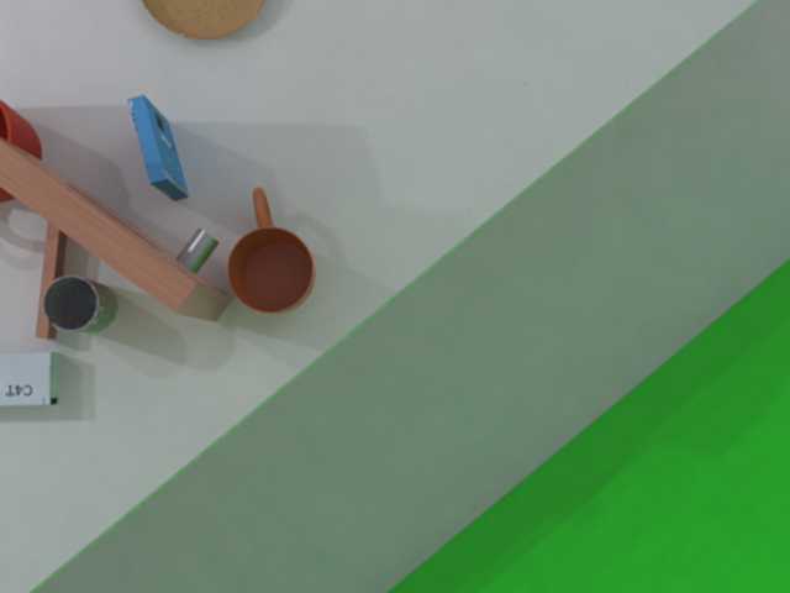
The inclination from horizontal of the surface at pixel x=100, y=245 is 0 deg.
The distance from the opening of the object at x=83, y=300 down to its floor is 0.066 m.
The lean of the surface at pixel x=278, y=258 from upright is 90 deg.
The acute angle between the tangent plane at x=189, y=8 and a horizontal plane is 0 deg.
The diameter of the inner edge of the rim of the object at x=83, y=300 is 0.047 m.
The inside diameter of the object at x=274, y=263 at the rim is 0.074 m.
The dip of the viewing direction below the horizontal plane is 86 deg.
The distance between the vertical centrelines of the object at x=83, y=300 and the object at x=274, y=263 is 0.180 m.
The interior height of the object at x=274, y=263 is 0.073 m.
